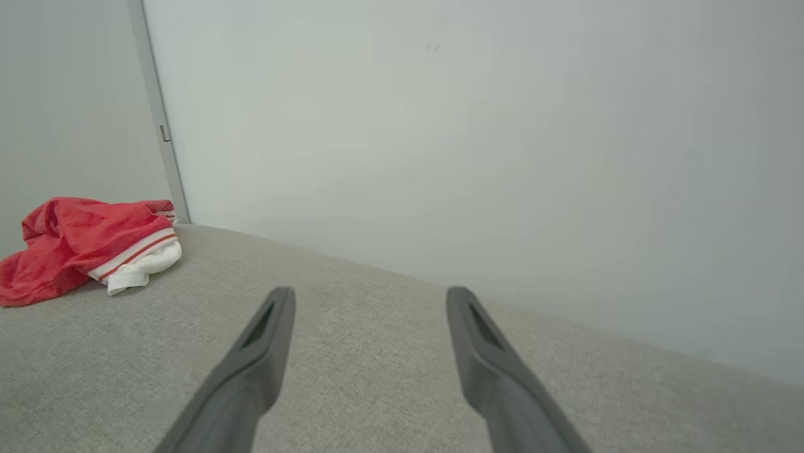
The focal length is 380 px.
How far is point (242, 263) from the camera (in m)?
0.450
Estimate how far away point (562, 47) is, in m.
0.427
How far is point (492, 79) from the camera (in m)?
0.479
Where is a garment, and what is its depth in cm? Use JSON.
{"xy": [96, 240], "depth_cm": 39.8}
